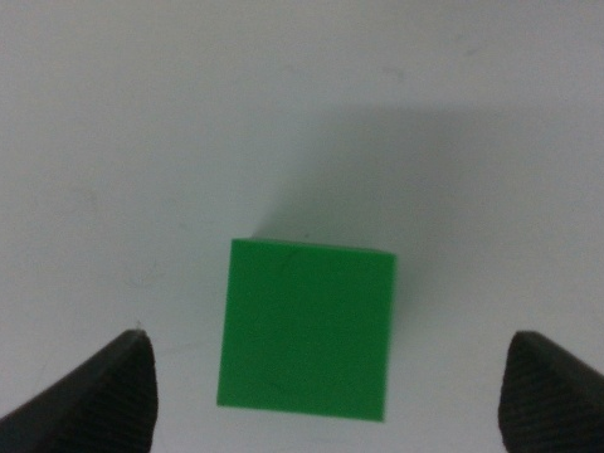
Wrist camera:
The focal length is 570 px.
Operator: Looking at this photo, is the spot at (48, 414) farther from the camera than the green cube at pixel (306, 329)? Write 1 for yes and 0 for no.
Robot: 0
Operator: Find the distance between the spot at (254, 208) and the camera. Measure in centimetres.
Robot: approximately 21.3cm
Operator: Distance of the spot at (281, 349) from the lens? Measure in centimetres.
Robot: approximately 16.4cm
Operator: Estimate how far from the lens the spot at (447, 305) is. Measure in centimetres.
Robot: approximately 21.2cm
Operator: How far is the spot at (214, 436) from where the picture was taken? Measure in centimetres.
Robot: approximately 21.1cm
